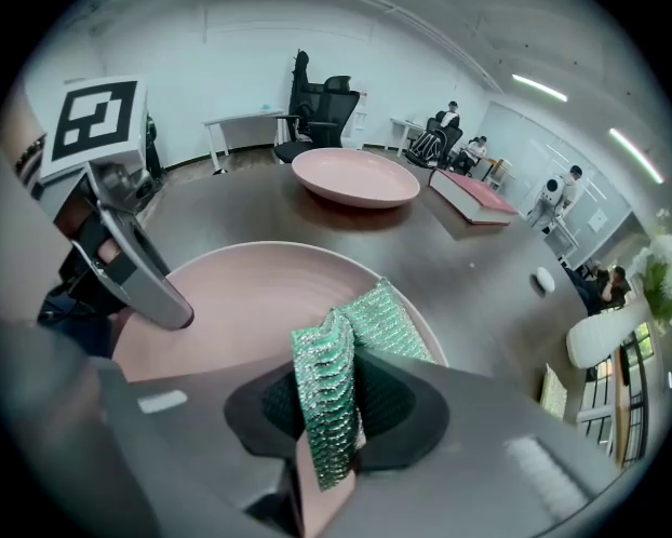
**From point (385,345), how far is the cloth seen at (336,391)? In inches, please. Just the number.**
1.9

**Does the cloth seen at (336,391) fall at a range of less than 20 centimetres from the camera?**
Yes.

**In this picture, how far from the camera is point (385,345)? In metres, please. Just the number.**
0.107

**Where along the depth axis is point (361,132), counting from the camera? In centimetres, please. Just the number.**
253.4

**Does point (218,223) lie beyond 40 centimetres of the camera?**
No.

